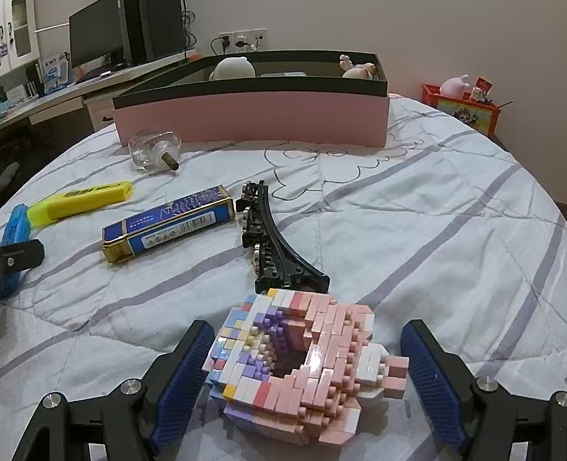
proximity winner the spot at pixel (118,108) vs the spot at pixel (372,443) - the spot at pixel (372,443)
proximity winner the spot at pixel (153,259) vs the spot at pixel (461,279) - the spot at pixel (461,279)
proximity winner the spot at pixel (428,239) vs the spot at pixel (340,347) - the spot at pixel (340,347)
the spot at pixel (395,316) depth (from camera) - 11 centimetres
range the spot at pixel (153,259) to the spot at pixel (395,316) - 12 centimetres
